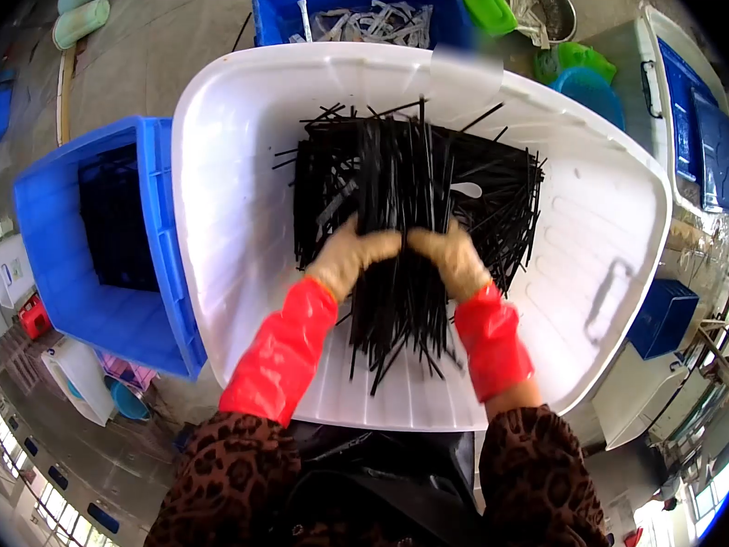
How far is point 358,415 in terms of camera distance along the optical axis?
17.30 inches

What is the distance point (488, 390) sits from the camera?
0.329 m

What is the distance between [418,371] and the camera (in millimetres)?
541

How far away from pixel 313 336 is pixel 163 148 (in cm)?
31.0

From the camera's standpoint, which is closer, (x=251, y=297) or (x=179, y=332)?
(x=179, y=332)

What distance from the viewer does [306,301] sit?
365mm

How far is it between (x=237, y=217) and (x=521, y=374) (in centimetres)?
46.1

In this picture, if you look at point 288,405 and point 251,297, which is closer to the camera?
point 288,405

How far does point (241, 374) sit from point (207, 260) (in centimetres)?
15.3

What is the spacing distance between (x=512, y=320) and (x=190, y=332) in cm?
46.6

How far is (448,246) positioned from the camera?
0.380 metres

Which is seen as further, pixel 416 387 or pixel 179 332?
pixel 416 387

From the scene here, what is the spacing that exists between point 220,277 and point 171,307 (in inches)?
3.37

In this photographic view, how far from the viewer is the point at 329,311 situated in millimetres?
387

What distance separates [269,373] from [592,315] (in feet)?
1.903

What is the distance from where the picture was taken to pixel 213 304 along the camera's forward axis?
0.355m

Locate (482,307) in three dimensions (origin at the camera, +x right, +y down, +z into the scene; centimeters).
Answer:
(16.0, 4.5, 36.0)

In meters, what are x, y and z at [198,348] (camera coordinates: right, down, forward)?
(-0.267, 0.119, 0.390)

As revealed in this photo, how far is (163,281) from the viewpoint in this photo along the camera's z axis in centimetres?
29.8

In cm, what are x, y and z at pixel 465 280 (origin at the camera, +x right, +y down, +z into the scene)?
(14.2, 0.9, 37.9)

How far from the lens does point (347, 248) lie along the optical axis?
0.379 metres
